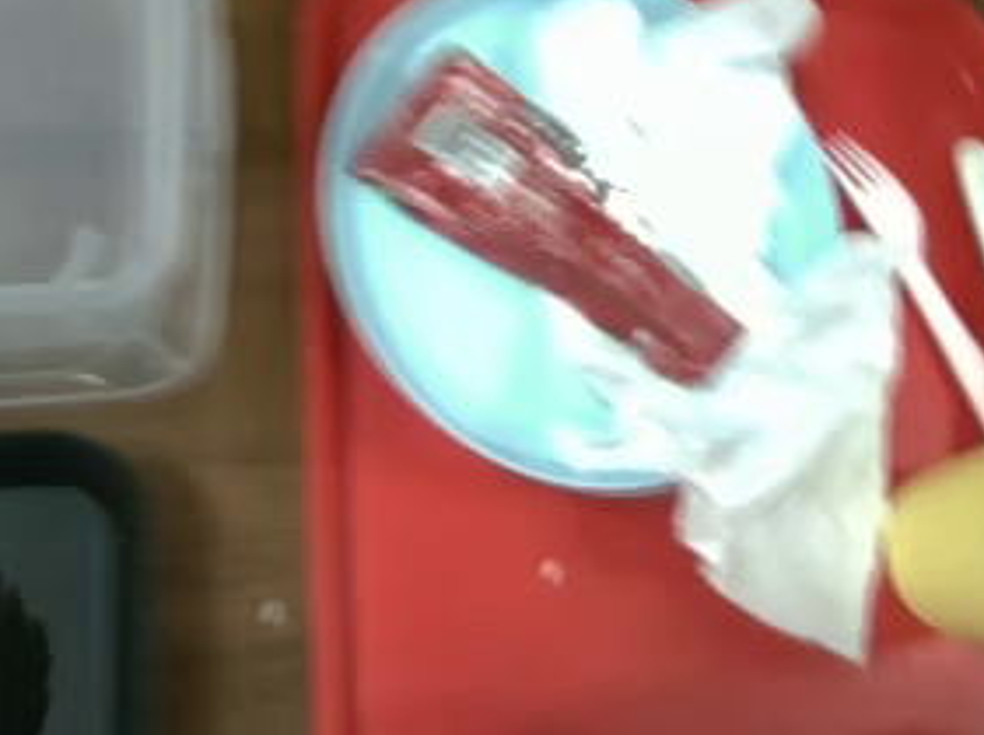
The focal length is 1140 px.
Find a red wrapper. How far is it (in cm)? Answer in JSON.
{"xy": [477, 162], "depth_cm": 36.6}
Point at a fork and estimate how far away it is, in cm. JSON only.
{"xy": [887, 208], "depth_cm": 43.7}
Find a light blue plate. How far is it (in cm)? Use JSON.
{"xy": [453, 323], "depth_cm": 36.6}
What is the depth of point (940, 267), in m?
0.45
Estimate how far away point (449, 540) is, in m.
0.35
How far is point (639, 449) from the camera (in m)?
0.36
